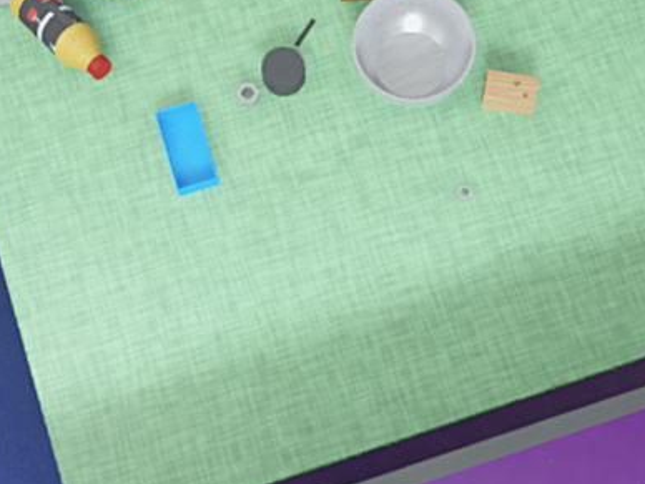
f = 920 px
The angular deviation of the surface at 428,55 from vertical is 90°.
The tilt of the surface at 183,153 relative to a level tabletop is 0°.
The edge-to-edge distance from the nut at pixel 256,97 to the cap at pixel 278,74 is 0.5 inches.
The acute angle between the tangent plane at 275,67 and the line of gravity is 90°.
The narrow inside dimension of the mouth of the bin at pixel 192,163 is 1.9 inches.
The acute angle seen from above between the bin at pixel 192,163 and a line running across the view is 73°.
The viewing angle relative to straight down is 16°.
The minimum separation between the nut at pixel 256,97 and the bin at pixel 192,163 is 2.0 inches.
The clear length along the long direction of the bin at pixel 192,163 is 4.0 inches.
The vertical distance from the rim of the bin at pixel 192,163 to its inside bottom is 0.7 inches.
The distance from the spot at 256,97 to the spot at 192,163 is 4.5 inches.
